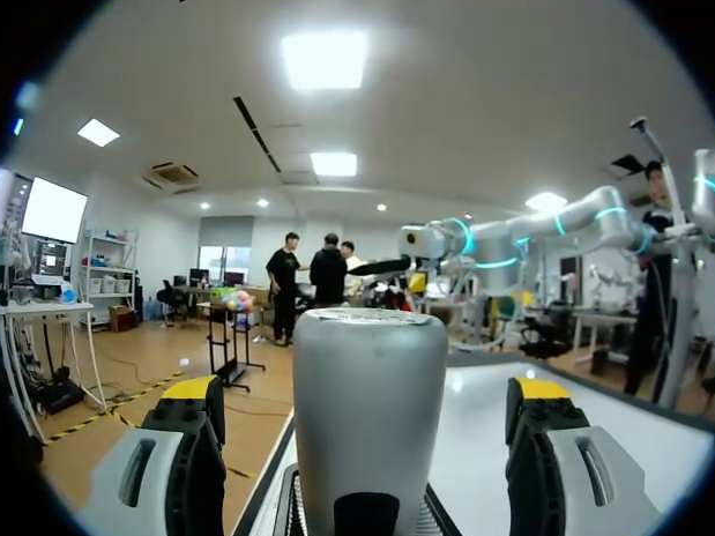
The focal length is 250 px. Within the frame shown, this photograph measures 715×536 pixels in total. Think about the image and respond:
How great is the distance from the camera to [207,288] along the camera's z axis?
4.45m

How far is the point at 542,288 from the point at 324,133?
4853mm

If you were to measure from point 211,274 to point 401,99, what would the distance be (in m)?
4.84

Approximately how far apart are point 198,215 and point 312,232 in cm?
294.2

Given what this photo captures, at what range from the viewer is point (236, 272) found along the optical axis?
4708 millimetres

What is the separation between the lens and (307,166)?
128.16 inches

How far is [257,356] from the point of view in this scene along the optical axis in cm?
284.1

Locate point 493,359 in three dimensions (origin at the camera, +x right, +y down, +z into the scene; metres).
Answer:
(0.430, 0.290, 0.650)

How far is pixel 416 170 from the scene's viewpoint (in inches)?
126.69

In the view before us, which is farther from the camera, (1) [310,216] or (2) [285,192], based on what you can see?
(1) [310,216]

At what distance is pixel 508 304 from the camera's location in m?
2.19

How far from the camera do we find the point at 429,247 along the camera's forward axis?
47.4 centimetres

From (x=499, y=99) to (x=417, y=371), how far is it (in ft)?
8.09

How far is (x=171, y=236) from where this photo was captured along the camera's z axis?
4191mm

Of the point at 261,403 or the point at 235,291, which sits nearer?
the point at 261,403

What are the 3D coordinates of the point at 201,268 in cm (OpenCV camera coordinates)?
(-349.4, -1.2, 468.9)

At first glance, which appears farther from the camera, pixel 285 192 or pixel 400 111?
pixel 285 192

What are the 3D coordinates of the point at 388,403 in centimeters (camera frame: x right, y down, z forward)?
(0.8, 3.8, 6.1)

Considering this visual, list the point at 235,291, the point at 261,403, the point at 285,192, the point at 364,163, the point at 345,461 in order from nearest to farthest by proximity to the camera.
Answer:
the point at 345,461 < the point at 261,403 < the point at 235,291 < the point at 364,163 < the point at 285,192

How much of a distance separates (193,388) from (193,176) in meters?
4.31

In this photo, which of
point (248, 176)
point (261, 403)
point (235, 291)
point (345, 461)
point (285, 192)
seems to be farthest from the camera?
point (285, 192)

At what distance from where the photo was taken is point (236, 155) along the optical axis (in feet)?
9.05

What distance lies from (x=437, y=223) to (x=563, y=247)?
18.226 ft
